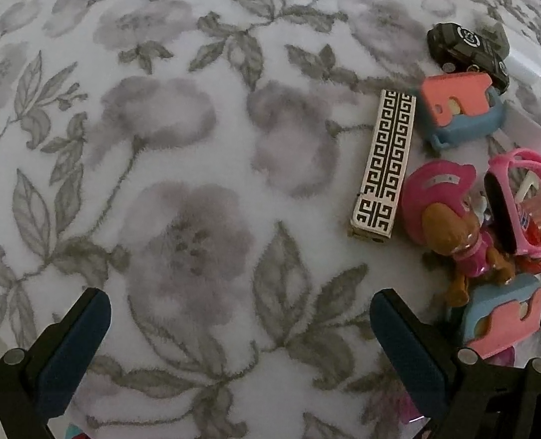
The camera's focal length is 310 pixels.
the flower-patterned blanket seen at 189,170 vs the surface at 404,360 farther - the flower-patterned blanket seen at 189,170
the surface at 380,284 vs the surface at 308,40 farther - the surface at 308,40
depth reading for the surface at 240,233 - 0.141m
